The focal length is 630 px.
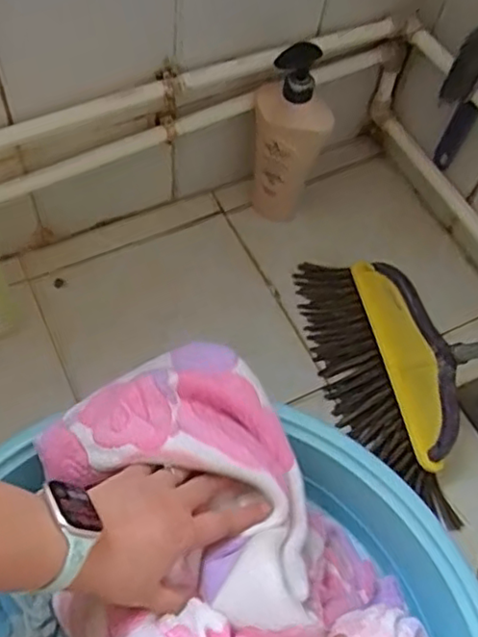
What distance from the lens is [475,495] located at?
2.555 feet

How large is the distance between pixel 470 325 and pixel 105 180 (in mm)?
537

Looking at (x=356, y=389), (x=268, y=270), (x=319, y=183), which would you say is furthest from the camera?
(x=319, y=183)

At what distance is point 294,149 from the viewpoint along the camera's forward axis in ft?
2.603

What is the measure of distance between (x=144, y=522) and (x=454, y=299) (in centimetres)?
60.8

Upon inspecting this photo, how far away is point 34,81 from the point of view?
720 millimetres

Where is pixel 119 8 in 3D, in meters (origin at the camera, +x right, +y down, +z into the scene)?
(-0.135, -0.353, 0.694)

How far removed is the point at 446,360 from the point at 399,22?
1.468ft

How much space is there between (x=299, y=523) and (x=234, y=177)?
55.3 centimetres

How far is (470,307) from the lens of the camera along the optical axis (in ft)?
2.955

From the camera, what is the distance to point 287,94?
0.739m

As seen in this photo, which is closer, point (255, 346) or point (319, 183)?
point (255, 346)

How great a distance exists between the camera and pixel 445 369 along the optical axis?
0.729 metres

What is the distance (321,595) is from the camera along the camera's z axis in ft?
1.839

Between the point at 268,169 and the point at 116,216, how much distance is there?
0.746 feet

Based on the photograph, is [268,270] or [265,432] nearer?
[265,432]

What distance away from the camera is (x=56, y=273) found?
2.808 feet

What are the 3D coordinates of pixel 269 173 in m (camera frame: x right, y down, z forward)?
(0.041, -0.195, 0.847)

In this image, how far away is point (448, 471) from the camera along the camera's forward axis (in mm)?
777

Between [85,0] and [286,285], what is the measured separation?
1.444ft

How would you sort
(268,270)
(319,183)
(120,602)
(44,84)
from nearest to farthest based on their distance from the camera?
(120,602) → (44,84) → (268,270) → (319,183)

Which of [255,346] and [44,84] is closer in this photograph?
[44,84]

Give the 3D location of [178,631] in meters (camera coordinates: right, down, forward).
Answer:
(-0.044, 0.225, 0.459)
